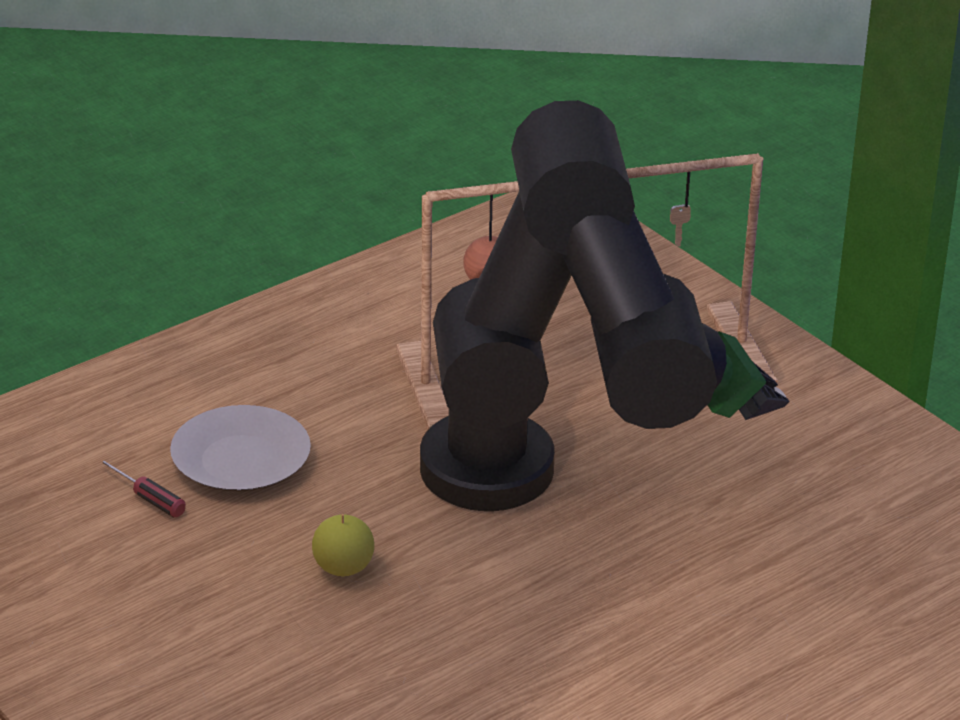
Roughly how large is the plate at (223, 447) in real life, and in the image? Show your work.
Actual size ≈ 14.6 cm
Edges: (171, 447), (309, 447)
Size in pixels = 309 - 171 = 138 px
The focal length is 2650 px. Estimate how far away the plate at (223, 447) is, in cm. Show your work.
Distance = focal length · actual size / size in pixels = 2650 · 14.6 / 138 = 280.4 cm
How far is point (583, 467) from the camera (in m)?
2.832
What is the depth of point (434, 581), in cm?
267.3
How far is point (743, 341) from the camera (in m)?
3.006
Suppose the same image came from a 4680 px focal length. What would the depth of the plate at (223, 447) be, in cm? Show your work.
Distance = focal length · actual size / size in pixels = 4680 · 14.6 / 138 = 495.1 cm
